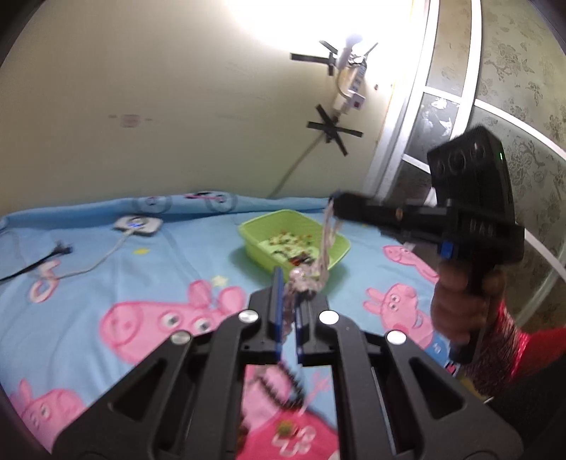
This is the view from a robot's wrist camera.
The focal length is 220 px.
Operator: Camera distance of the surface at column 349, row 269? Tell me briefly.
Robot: Along the camera's viewing axis, the surface at column 349, row 269 is 17.2 in out.
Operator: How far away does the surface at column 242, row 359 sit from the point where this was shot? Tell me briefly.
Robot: The camera is separated from the surface at column 242, row 359 by 2.4 in.
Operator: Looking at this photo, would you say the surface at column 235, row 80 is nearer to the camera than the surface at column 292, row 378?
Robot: No
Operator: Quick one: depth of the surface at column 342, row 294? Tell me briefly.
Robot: The surface at column 342, row 294 lies at roughly 14.4 in from the camera.
